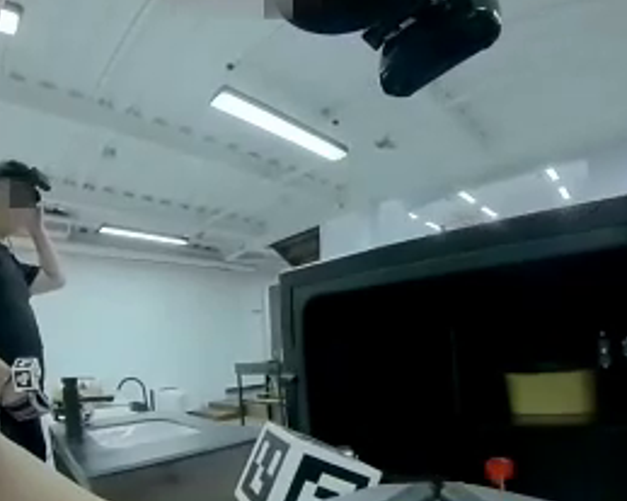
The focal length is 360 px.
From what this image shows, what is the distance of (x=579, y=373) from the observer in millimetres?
261

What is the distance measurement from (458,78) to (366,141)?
1177 millimetres

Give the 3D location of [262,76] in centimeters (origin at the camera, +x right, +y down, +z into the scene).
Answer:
(-42.6, -128.8, 275.5)

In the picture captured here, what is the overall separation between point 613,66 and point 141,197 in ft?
16.507

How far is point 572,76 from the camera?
2303 millimetres

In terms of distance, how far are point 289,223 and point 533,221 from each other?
197.76 inches

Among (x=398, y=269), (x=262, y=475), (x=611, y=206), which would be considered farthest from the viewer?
(x=398, y=269)

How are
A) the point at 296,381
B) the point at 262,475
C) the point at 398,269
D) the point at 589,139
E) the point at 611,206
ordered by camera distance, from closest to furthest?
the point at 611,206
the point at 262,475
the point at 398,269
the point at 296,381
the point at 589,139

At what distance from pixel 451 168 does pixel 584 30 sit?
2036 mm

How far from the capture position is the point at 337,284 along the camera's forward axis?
1.104 ft

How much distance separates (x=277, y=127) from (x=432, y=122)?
1400 mm

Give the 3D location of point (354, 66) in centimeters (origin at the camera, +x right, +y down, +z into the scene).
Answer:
(23.7, -135.6, 261.4)

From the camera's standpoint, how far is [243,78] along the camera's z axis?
277.8cm

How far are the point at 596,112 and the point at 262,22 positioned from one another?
2918mm

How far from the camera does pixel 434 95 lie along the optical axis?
2718mm

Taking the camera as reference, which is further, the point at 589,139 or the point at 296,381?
the point at 589,139

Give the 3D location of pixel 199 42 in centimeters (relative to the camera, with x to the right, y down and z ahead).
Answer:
(-81.9, -137.0, 242.2)

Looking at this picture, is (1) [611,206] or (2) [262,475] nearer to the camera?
(1) [611,206]

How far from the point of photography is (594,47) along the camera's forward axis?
196.5 centimetres

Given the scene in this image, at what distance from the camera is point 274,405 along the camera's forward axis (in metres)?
4.836

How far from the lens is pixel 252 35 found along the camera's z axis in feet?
7.767

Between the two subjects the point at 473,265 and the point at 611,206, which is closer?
the point at 611,206

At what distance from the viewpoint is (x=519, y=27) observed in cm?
201.0
